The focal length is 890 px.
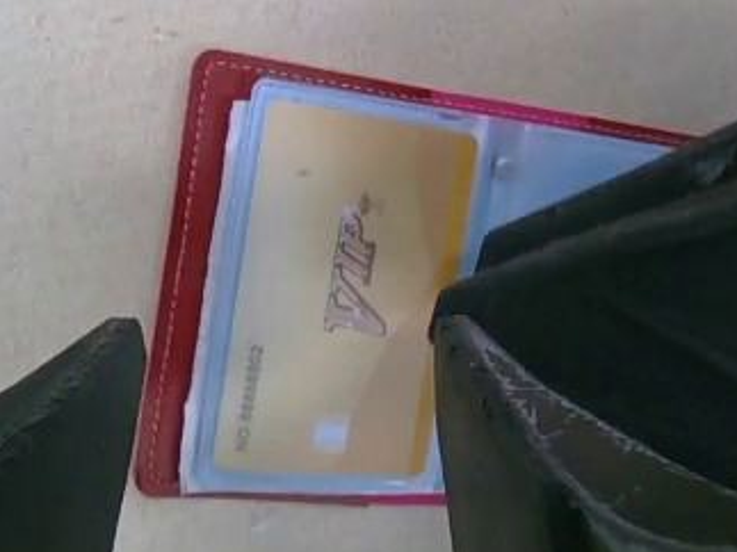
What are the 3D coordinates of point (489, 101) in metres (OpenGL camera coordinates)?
(0.030, 0.044, -0.222)

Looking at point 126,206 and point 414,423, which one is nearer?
point 126,206

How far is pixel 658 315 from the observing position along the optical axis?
0.151 meters

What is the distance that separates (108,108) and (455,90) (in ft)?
0.276

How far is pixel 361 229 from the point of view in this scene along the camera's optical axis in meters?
0.216

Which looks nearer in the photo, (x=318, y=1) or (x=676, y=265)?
(x=676, y=265)

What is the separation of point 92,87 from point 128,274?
43mm

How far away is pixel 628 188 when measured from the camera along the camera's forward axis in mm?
177

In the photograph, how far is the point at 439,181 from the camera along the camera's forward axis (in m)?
0.217

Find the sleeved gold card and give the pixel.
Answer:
(347, 295)

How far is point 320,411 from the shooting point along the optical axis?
0.728 feet

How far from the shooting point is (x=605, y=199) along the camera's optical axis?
17.9 centimetres

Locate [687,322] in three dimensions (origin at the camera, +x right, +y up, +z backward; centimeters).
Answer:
(5.2, -0.7, -14.9)

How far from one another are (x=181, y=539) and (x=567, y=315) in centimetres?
11.4

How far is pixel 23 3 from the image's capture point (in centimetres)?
18.7

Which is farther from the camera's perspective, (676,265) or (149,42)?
(149,42)

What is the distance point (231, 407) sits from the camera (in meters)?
0.214

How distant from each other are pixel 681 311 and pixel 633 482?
72 mm
